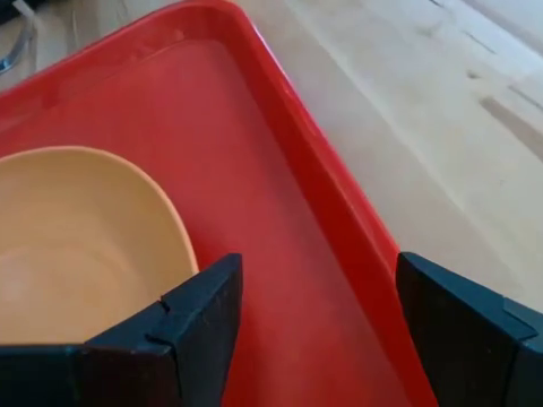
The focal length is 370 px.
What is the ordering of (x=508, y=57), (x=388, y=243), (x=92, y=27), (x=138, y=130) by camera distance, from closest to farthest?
(x=388, y=243), (x=508, y=57), (x=138, y=130), (x=92, y=27)

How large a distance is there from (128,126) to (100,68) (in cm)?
7.5

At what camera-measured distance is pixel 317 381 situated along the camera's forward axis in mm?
141

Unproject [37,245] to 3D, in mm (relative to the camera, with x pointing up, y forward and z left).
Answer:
(-25, 218, 135)

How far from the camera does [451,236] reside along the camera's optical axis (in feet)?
0.507

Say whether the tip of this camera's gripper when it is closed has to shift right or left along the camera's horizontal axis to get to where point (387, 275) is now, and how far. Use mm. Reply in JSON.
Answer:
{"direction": "right", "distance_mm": 28}

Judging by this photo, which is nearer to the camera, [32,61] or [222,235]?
[222,235]

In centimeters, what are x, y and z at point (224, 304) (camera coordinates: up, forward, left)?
(-2.3, 8.3, 1.0)

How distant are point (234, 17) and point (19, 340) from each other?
232 millimetres

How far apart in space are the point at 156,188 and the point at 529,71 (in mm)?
197

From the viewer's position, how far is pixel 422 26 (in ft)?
0.741

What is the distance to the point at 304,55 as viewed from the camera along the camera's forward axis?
246mm

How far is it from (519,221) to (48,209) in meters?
0.247

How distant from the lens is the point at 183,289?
7.9cm

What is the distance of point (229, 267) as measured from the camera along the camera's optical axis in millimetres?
92

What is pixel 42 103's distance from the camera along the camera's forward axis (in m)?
0.304

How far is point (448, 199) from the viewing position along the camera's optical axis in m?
0.164

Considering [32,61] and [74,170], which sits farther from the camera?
[32,61]

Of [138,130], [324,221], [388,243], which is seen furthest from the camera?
[138,130]

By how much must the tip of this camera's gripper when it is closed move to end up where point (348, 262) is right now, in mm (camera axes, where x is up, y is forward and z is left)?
(-6, 48, -17)

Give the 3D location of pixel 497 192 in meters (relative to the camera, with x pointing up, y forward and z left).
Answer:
(0.005, 0.158, -0.100)

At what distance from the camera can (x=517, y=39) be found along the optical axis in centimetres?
19.8

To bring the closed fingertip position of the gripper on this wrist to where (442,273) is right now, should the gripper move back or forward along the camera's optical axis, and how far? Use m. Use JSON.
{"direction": "back", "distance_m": 0.021}

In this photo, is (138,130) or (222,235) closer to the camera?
(222,235)

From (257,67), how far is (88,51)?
0.498 feet

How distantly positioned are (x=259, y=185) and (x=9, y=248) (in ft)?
0.507

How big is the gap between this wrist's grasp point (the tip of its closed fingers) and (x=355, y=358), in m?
0.056
